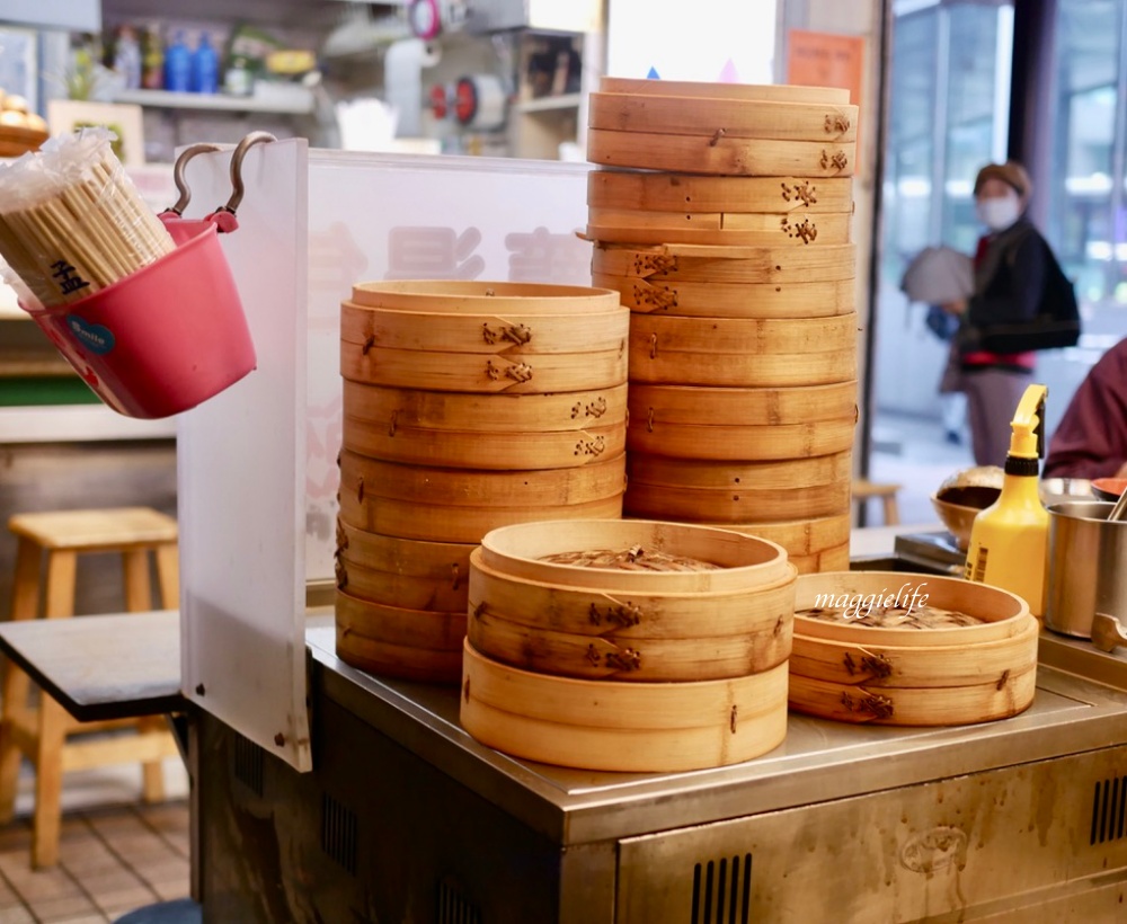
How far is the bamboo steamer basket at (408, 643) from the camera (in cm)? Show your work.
Edges: (334, 625), (462, 649)
Real size ~ 14.6 cm
Size in the image = sqrt((462 - 334)**2 + (649 - 625)**2) = 130 px
Focal length ~ 1450 px
Depth = focal length * real size / size in the image = 1450 * 14.6 / 130 = 162.8 cm
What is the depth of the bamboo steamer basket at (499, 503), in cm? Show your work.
Edges: (338, 497), (623, 499)
Real size ~ 31.4 cm
Size in the image = sqrt((623 - 338)**2 + (499 - 497)**2) = 285 px
Depth = focal length * real size / size in the image = 1450 * 31.4 / 285 = 159.8 cm
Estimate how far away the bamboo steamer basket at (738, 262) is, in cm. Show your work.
Edges: (591, 263), (854, 263)
Real size ~ 31.0 cm
Size in the image = 854 - 591 = 263 px
Depth = focal length * real size / size in the image = 1450 * 31.0 / 263 = 170.9 cm
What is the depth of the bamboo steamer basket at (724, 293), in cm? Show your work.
Edges: (594, 286), (854, 291)
Real size ~ 30.9 cm
Size in the image = sqrt((854 - 594)**2 + (291 - 286)**2) = 260 px
Depth = focal length * real size / size in the image = 1450 * 30.9 / 260 = 172.3 cm
